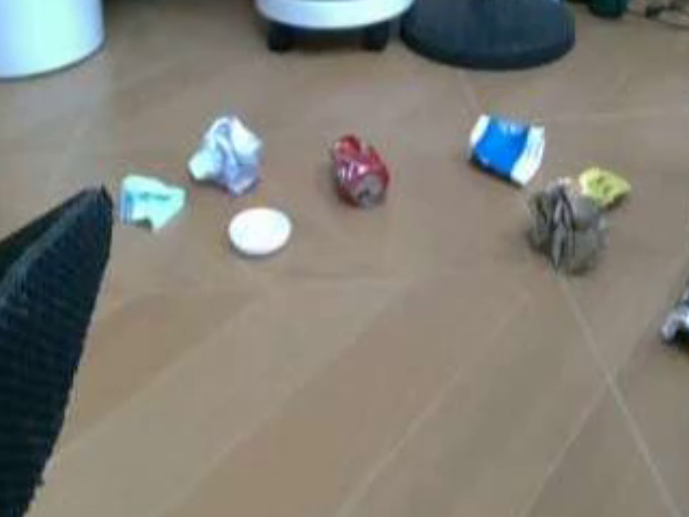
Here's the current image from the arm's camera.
**Camera-to-point at (218, 14) range?
(A) 522.0 centimetres
(B) 109.7 centimetres
(C) 310.3 centimetres
(D) 184.5 centimetres**
D

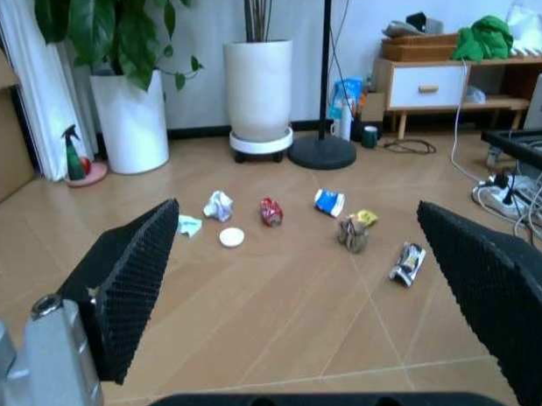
**Camera-to-point at (410, 286) range?
(A) 88.1 centimetres
(B) 57.1 centimetres**
A

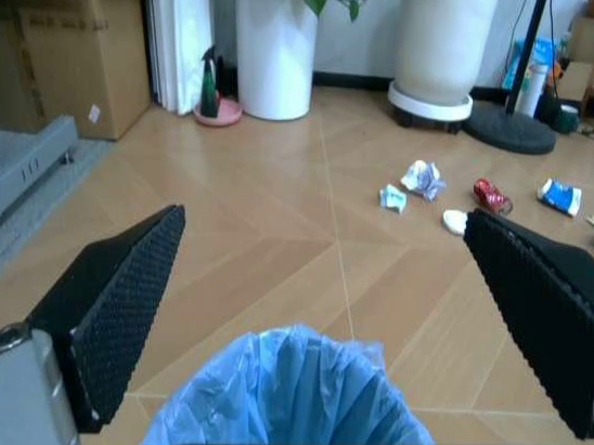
**Camera-to-point at (73, 175) range?
(A) 76.6 centimetres
(B) 38.3 centimetres
(C) 108.4 centimetres
(D) 54.1 centimetres**
C

